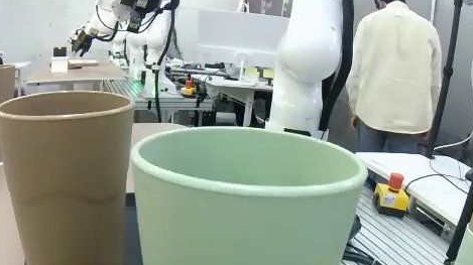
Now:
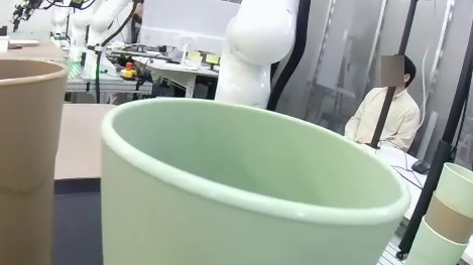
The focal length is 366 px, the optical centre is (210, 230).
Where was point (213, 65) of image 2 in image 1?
[270, 80]
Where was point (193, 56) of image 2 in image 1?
[250, 72]
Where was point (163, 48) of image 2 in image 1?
[221, 65]
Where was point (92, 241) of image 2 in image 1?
hidden
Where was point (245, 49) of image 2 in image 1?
[294, 67]
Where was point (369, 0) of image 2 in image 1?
[419, 7]
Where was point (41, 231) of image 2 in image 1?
[114, 233]
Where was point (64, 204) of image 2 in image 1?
[130, 214]
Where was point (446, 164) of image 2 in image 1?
out of view
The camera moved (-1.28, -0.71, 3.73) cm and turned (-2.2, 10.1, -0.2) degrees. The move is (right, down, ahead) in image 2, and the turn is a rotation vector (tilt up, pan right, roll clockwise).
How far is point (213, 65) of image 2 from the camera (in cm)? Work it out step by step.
Match in image 1: (270, 80)
Lens distortion: too large to triangulate
Depth: about 213.9 cm
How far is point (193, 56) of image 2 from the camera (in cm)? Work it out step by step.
Match in image 1: (250, 72)
Lens distortion: too large to triangulate
Depth: about 208.1 cm
